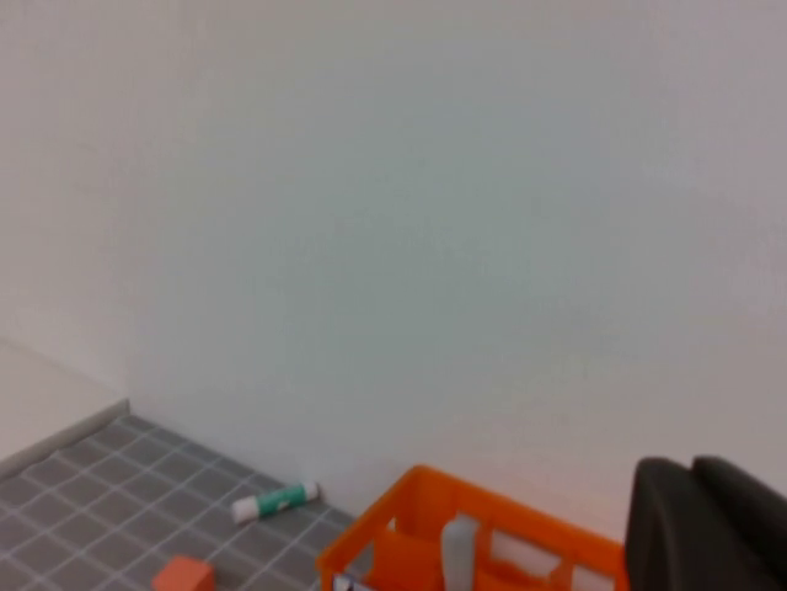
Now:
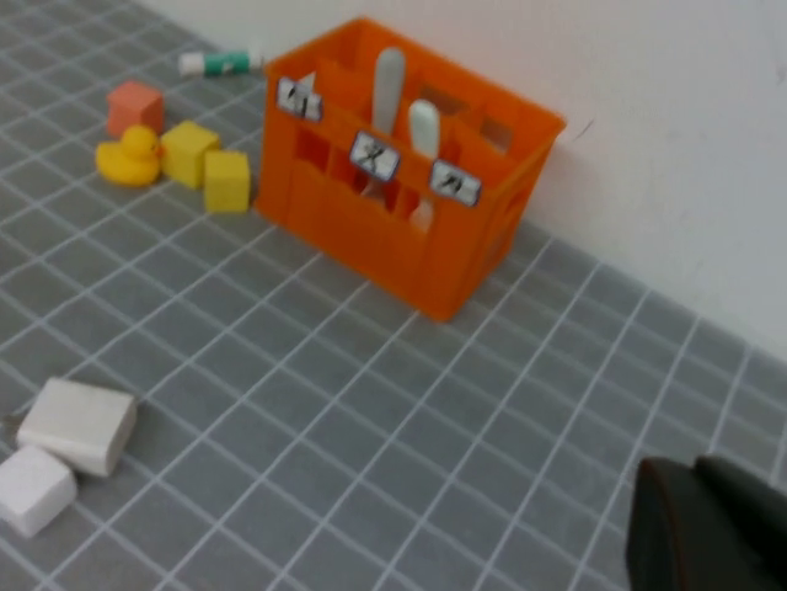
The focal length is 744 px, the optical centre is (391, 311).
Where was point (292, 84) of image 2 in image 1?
[348, 580]
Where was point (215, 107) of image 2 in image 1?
[271, 559]
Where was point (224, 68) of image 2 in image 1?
[279, 506]
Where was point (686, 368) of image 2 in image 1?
out of view
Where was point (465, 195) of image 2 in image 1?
out of view
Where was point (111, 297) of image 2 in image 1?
out of view
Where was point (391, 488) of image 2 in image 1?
out of view
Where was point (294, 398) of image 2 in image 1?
out of view
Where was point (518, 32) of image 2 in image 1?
[593, 461]
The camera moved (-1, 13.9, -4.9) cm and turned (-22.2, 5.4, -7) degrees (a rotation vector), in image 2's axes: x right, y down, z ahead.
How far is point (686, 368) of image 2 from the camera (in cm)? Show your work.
Same point in image 1: out of view, so can't triangulate
Estimated depth ~ 64.3 cm
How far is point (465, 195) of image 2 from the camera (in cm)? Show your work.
Same point in image 1: out of view, so can't triangulate
Estimated depth ~ 51.9 cm
